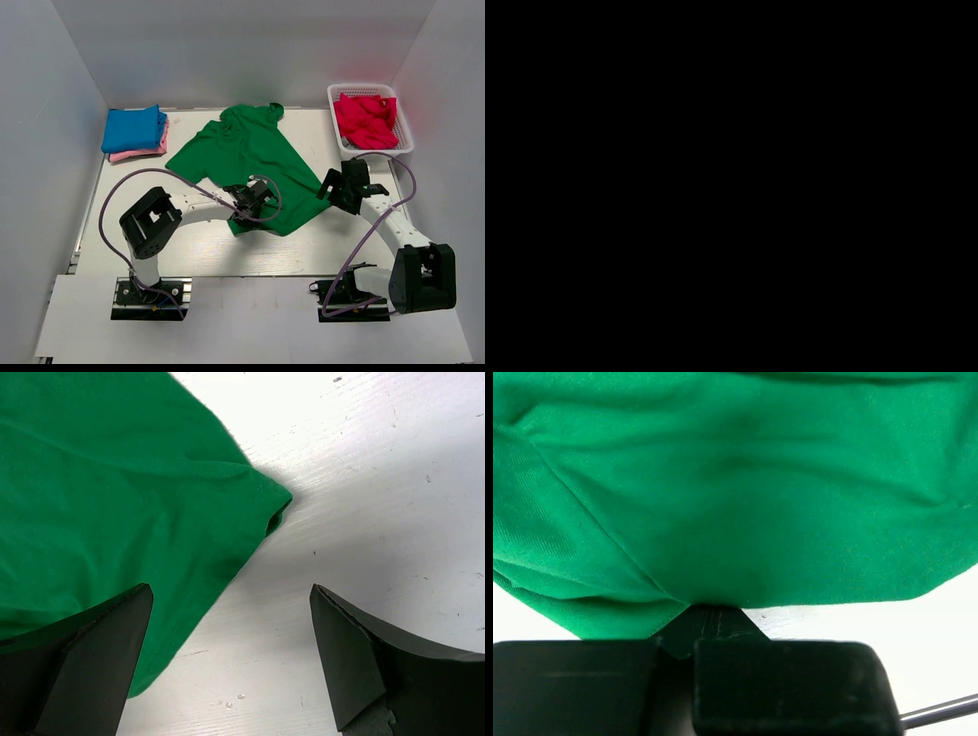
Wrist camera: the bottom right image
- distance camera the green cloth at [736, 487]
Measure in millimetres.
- 123 millimetres
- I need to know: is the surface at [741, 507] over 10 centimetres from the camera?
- yes
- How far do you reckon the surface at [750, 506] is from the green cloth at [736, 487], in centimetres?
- 1.0 centimetres
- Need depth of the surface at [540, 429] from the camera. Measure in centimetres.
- 10.6 centimetres
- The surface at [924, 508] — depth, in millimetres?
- 137 millimetres
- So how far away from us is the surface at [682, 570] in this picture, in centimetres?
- 13.0 centimetres
